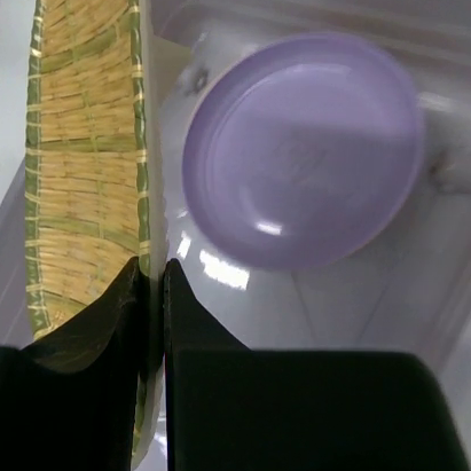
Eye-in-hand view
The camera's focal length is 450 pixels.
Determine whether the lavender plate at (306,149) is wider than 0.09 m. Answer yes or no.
Yes.
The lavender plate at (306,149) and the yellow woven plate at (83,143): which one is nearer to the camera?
The yellow woven plate.
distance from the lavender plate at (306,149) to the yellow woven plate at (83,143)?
0.212 m.
